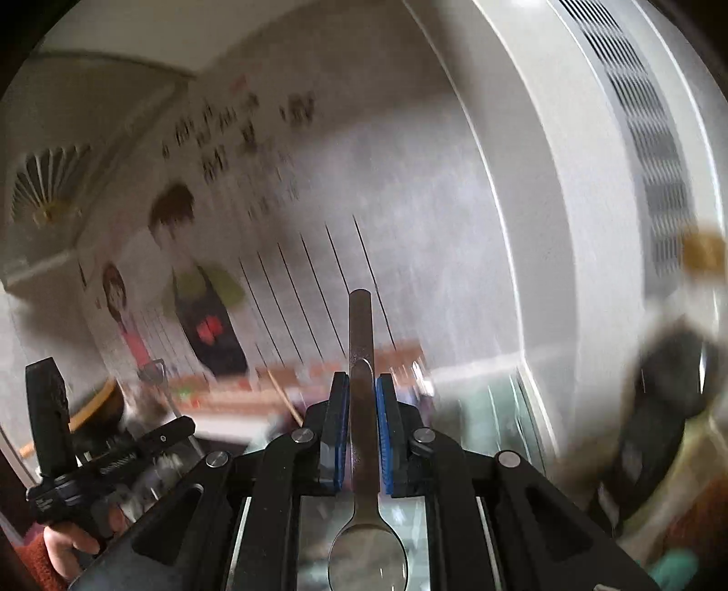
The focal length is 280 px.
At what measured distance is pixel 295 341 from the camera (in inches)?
17.56

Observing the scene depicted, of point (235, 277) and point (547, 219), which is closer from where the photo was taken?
point (547, 219)

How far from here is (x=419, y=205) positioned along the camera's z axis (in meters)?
0.325

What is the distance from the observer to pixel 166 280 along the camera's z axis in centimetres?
48.1

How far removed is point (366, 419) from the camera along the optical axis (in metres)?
0.108

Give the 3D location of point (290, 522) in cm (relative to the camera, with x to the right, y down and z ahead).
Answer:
(-1.6, 4.6, 4.6)

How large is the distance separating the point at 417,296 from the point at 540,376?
0.190m

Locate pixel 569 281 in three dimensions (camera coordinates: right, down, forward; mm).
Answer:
(137, -18, 149)

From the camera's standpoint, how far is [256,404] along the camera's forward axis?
0.518 meters

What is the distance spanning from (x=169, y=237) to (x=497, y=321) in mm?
590

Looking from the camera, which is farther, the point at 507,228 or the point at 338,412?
the point at 507,228

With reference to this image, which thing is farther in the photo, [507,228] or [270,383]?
[270,383]

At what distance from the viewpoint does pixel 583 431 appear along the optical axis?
169 mm

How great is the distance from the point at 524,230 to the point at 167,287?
62.8 centimetres

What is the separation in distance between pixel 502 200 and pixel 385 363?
28.1 centimetres

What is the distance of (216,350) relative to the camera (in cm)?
50.8

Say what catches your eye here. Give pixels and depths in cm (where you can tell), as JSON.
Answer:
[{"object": "dark bottle", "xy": [655, 409]}, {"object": "metal spoon", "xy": [362, 346], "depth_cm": 13.2}]

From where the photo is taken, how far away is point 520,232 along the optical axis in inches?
9.78
